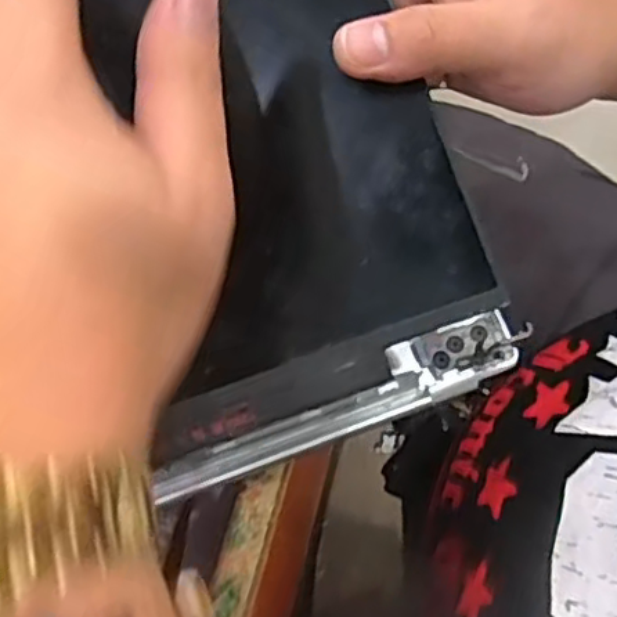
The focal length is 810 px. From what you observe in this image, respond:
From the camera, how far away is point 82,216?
0.17 metres

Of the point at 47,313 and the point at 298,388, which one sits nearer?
the point at 47,313

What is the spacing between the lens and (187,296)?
0.20 metres

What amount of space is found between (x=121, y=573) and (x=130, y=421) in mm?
30

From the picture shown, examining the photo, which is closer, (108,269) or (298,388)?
(108,269)

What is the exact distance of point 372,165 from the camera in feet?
0.94

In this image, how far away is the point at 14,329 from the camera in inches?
6.63

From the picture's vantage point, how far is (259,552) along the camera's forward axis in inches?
12.98

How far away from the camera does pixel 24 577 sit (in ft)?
0.54

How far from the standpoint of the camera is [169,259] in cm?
18.9

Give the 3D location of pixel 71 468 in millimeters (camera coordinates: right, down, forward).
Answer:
(-48, 31, 173)

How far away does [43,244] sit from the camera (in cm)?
17.0

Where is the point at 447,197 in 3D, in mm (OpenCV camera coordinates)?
(50, -41, 288)

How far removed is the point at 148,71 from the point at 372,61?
89 mm

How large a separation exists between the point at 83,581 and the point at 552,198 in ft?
1.45

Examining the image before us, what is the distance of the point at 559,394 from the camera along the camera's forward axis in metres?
0.41

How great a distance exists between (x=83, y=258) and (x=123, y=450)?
4.2 cm

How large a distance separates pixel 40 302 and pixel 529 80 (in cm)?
18.5

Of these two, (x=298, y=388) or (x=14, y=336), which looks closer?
(x=14, y=336)

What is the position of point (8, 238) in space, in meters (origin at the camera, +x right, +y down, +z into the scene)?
(-0.062, -0.015, 0.169)

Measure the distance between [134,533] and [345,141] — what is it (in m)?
0.16
